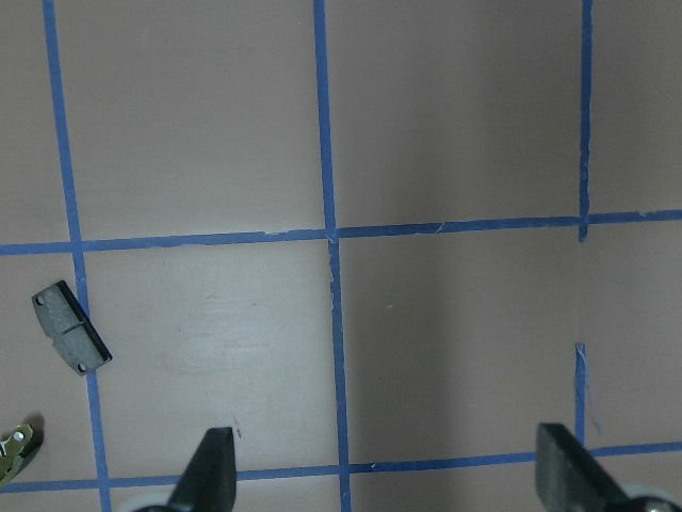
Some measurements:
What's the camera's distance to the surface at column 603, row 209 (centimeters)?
Looks like 47.4 cm.
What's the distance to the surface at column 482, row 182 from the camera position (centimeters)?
Its depth is about 46.8 cm.
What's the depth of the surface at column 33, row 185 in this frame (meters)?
Close to 0.456 m.
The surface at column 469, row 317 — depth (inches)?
19.0 in, roughly.
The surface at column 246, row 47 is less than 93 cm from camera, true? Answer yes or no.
yes
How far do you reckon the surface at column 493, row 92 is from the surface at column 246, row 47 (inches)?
About 9.0 in apart.
